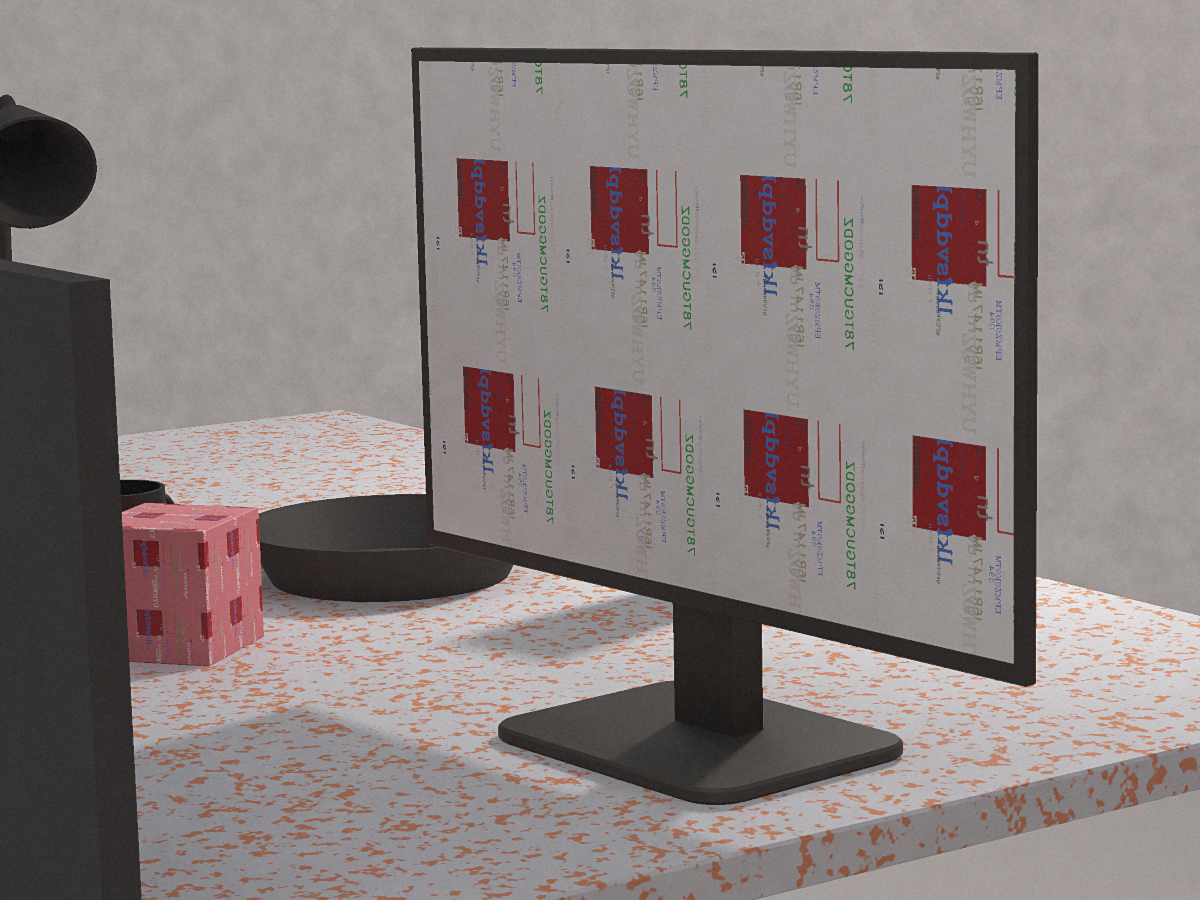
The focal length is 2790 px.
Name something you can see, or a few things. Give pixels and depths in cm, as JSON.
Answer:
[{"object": "pan", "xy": [366, 568], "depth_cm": 213.9}, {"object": "box", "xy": [191, 582], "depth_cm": 195.9}]

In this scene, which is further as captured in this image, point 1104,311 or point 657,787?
point 1104,311

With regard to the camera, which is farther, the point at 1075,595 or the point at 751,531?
the point at 1075,595

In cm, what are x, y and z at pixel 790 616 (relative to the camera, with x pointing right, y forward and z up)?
(11.3, 164.9, -9.9)

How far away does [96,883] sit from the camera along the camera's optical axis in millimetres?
1304

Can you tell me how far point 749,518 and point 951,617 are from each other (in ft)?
0.551

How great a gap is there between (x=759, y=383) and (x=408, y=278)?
143.94 inches

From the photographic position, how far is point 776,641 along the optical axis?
6.572 ft

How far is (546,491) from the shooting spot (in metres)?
1.816

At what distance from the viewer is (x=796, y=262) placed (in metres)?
1.606

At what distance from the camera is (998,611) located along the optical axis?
4.977ft

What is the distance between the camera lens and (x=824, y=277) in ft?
5.216

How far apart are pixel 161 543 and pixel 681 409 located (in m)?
0.452

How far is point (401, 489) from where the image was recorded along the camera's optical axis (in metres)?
2.637

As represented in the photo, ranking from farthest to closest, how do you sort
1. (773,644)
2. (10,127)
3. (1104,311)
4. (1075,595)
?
(1104,311)
(10,127)
(1075,595)
(773,644)

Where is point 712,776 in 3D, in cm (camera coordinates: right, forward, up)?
(6.6, 163.4, -19.2)

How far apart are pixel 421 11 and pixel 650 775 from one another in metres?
3.677

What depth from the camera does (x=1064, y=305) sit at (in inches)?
188.84
